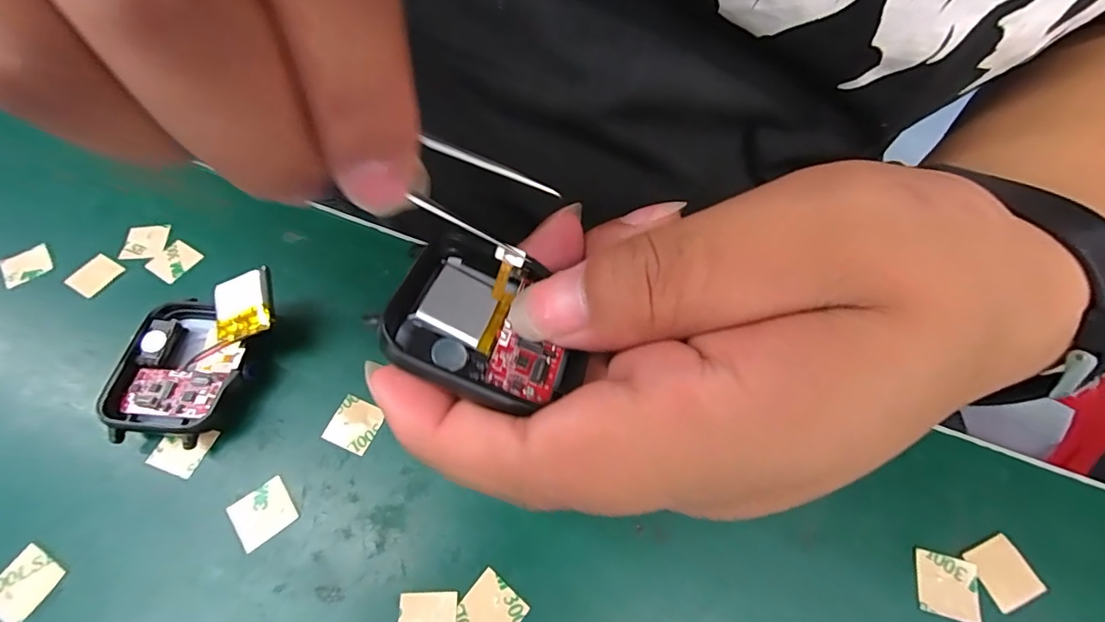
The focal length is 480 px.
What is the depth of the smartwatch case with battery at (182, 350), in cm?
15.4
